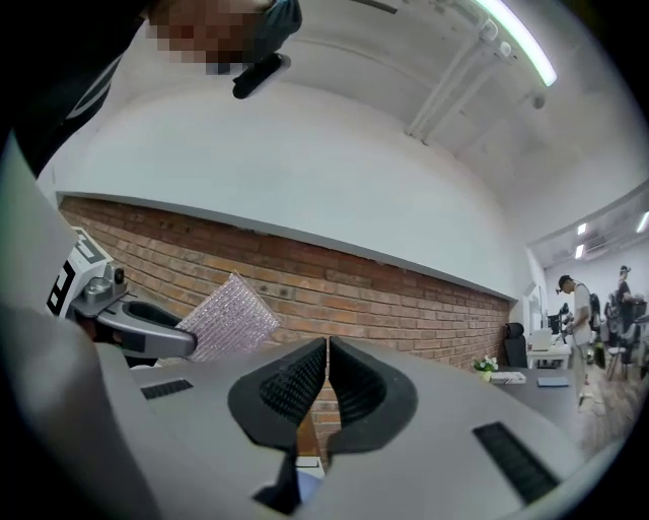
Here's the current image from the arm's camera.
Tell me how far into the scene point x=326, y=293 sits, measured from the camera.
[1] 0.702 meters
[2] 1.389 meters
1
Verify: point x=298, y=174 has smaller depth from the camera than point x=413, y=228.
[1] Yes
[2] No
1
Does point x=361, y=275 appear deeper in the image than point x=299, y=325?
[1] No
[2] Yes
2
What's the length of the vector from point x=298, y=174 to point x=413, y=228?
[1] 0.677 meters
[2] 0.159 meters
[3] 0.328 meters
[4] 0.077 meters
1
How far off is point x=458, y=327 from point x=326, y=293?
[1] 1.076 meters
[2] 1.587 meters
1
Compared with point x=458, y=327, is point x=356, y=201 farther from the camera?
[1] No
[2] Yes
1
